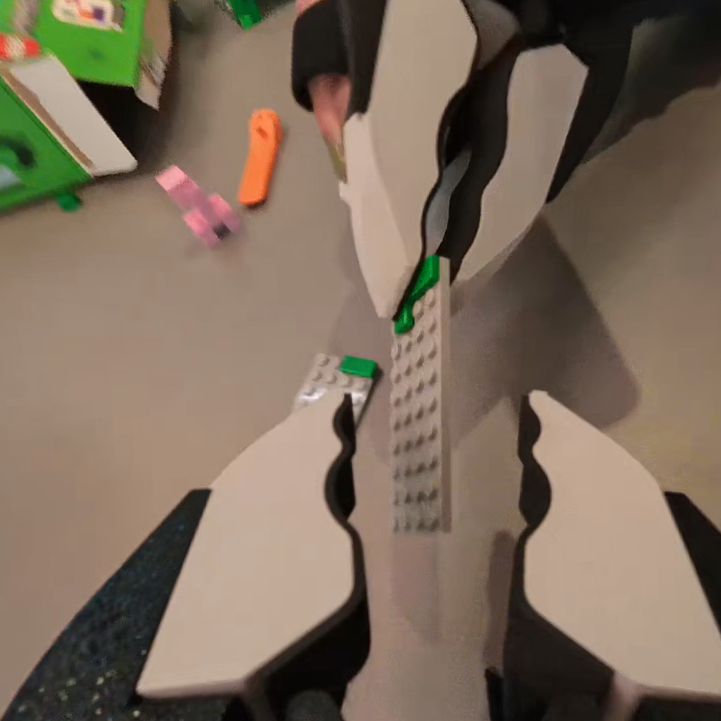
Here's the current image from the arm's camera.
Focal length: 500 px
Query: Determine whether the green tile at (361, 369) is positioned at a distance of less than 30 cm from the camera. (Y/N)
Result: Y
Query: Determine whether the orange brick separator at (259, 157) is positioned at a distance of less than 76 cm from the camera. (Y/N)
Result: Y
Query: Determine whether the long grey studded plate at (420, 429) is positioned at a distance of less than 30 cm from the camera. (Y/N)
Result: Y
